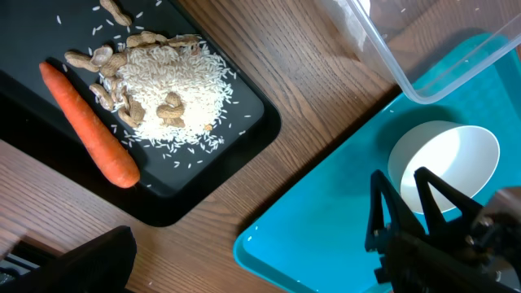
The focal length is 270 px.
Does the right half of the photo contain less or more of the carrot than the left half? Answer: less
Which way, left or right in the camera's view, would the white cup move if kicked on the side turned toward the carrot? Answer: right
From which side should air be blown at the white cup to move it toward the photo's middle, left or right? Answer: right
